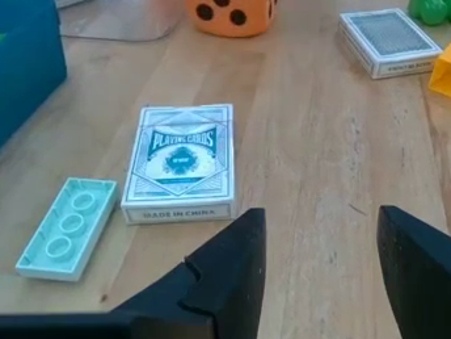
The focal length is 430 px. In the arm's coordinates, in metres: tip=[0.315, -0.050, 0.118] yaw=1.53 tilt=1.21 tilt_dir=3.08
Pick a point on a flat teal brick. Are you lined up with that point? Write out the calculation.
Flat teal brick: at (67, 227)
Going straight down, the gripper lands: below the image
Error right in the image ≈ -0.125 m
Error up in the image ≈ 0.081 m
Image right, in the arm's axes = (cos(yaw), sin(yaw)) = (cos(1.53), sin(1.53)) = (0.041, 0.999)
Image up, in the arm's axes = (-sin(yaw), cos(yaw)) = (-0.999, 0.041)
Move = error right × image right + error up × image up = -0.125 × (0.041, 0.999) + 0.081 × (-0.999, 0.041) = (-0.086, -0.122) m
New position = tip + move = (0.315, -0.050) + (-0.086, -0.122) = (0.229, -0.172) m
Distance to move = √((-0.086)² + (-0.122)²) = 0.149 m
Lined up (within 0.02 m)? 0.149 ≥ 0.02, so no
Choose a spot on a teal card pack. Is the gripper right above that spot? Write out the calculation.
Teal card pack: at (178, 162)
Going straight down, the gripper lands: below the image
Error right in the image ≈ -0.069 m
Error up in the image ≈ 0.126 m
Image right, in the arm's axes = (cos(yaw), sin(yaw)) = (cos(1.53), sin(1.53)) = (0.041, 0.999)
Image up, in the arm's axes = (-sin(yaw), cos(yaw)) = (-0.999, 0.041)
Move = error right × image right + error up × image up = -0.069 × (0.041, 0.999) + 0.126 × (-0.999, 0.041) = (-0.129, -0.064) m
New position = tip + move = (0.315, -0.050) + (-0.129, -0.064) = (0.186, -0.114) m
Distance to move = √((-0.129)² + (-0.064)²) = 0.144 m
Lined up (within 0.02 m)? 0.144 ≥ 0.02, so no
